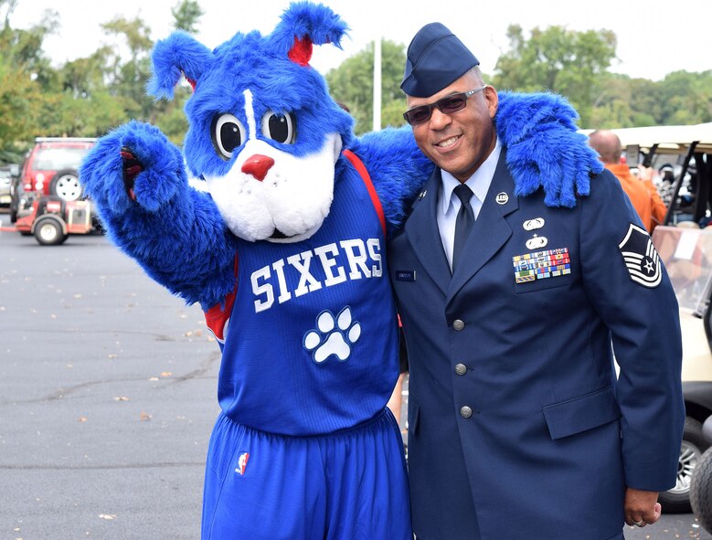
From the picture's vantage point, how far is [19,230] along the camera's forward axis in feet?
72.6

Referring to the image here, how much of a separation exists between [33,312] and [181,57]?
9421mm

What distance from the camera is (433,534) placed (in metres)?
2.92

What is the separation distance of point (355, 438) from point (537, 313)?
679 mm

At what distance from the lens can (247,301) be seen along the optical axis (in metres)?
2.88

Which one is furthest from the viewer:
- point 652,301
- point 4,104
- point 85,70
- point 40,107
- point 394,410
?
point 85,70

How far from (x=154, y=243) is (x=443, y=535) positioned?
1.17 meters

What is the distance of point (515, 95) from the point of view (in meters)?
2.96

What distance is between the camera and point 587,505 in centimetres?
272

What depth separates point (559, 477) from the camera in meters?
2.75

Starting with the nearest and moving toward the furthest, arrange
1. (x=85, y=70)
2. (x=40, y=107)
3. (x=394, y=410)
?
1. (x=394, y=410)
2. (x=40, y=107)
3. (x=85, y=70)

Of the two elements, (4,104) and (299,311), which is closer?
(299,311)

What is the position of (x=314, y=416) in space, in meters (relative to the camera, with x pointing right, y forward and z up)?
(-0.12, 2.91, -0.42)

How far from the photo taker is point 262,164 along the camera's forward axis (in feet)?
9.03

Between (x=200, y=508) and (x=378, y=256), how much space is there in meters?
2.68

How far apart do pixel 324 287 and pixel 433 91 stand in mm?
639

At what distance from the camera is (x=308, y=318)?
9.52 ft

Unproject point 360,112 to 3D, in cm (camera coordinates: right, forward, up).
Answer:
(28, 6091, 954)

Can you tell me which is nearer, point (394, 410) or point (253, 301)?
point (253, 301)

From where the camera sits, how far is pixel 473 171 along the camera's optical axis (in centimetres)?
289

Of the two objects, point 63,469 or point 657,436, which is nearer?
point 657,436

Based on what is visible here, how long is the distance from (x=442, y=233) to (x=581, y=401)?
0.62 metres

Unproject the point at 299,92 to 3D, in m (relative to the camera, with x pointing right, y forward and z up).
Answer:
(-0.16, 2.90, 0.51)
